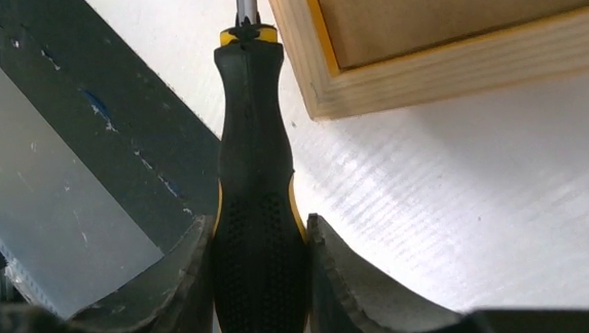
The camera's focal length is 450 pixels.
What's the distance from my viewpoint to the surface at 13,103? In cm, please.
~35.1cm

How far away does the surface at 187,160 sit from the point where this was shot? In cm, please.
~24.9cm

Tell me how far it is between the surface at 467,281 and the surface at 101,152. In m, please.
~0.247m

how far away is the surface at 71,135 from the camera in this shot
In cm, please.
~31.6cm

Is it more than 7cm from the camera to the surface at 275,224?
yes

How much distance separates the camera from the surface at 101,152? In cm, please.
~30.3cm

